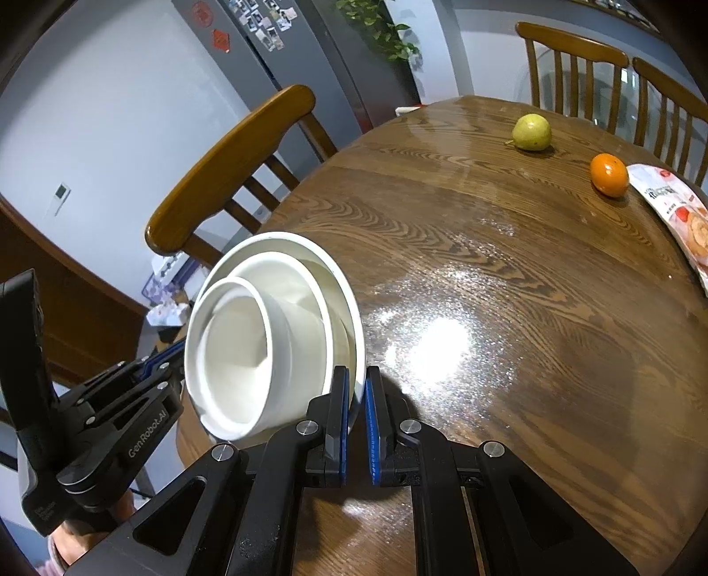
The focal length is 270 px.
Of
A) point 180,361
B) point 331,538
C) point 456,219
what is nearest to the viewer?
point 180,361

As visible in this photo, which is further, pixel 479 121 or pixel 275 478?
pixel 479 121

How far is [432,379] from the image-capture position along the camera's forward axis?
224 millimetres

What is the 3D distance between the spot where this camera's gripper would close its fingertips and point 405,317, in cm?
14.3

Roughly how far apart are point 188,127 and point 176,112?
0.448 ft

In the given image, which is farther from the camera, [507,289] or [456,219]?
[456,219]

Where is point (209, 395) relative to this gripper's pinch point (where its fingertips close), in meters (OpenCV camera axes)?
(-0.089, 0.020, 0.017)

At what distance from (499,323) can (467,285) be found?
1.98 inches

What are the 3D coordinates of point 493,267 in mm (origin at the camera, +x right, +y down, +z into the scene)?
(143, -36, 248)

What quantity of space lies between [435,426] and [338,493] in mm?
106

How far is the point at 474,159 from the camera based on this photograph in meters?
0.325

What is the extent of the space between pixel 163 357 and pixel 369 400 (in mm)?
144

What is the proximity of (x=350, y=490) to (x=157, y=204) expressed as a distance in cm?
173.4

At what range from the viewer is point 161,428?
3.69 inches

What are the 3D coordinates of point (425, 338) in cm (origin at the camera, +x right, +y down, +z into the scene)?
(6.8, 3.2, 24.3)

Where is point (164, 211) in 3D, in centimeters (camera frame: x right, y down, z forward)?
(-30.2, -14.9, 34.9)

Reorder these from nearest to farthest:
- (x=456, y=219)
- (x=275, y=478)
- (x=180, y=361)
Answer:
(x=275, y=478), (x=180, y=361), (x=456, y=219)

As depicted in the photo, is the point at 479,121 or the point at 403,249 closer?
the point at 403,249

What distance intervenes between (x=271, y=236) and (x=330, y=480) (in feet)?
0.432

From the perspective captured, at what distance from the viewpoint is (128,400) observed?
10.1 cm

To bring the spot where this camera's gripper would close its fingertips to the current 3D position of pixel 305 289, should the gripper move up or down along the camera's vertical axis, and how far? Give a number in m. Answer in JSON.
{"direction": "up", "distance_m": 0.044}

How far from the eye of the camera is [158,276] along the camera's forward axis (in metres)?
1.257

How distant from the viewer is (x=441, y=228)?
291mm

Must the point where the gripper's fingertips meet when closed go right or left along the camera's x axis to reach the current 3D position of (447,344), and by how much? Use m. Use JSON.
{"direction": "right", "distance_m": 0.085}

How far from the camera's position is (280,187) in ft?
6.042

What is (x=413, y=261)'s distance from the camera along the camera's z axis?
0.939 ft

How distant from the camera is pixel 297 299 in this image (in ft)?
0.468
